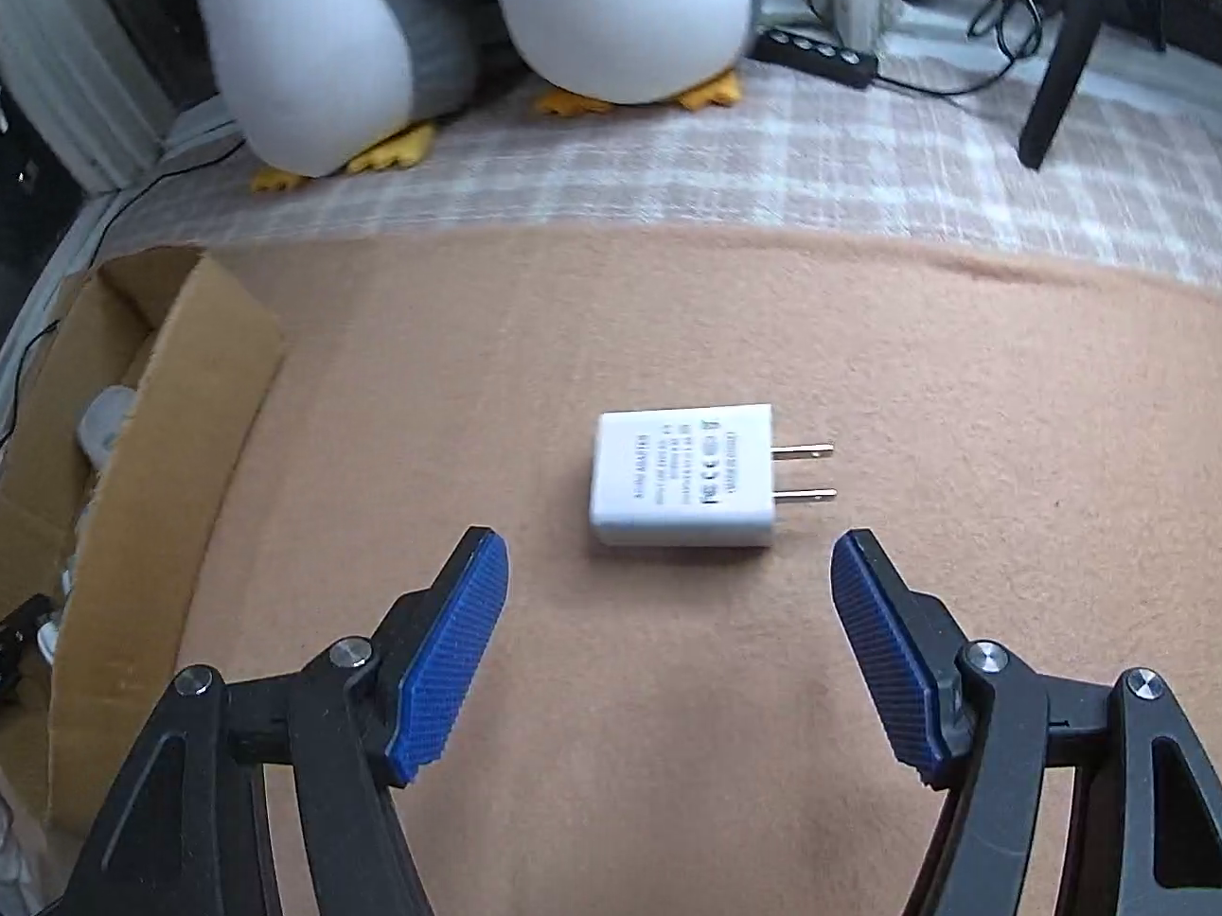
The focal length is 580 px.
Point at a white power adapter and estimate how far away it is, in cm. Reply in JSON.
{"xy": [677, 478], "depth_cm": 14.7}
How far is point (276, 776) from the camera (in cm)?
13.5
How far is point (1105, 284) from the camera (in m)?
0.18
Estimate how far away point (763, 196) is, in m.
0.23
